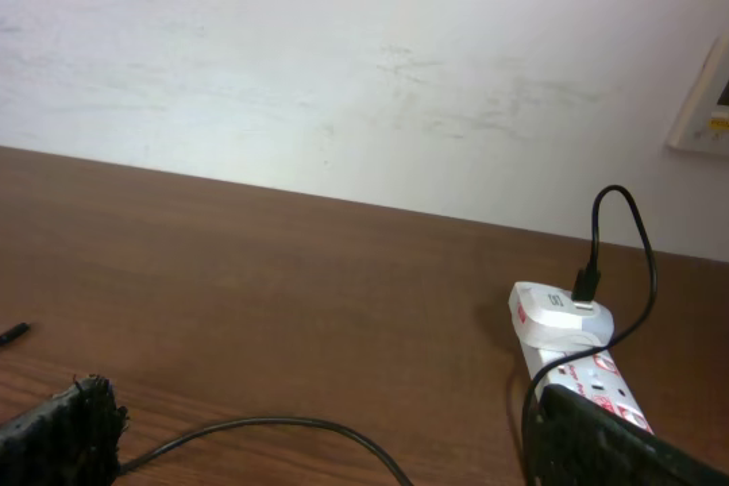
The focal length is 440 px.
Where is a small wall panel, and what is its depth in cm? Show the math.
Position in the image: (725, 95)
Edges: (716, 41), (716, 155)
Size in the image = 155 - 41 = 114 px
Physical size ≈ 13.1 cm
Distance from the camera = focal length · physical size / size in the image = 440 · 13.1 / 114 = 50.6 cm
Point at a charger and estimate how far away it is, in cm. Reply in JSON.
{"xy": [560, 319], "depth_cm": 34.0}
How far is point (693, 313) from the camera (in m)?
0.472
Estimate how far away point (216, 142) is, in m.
0.630
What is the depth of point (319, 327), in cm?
38.5
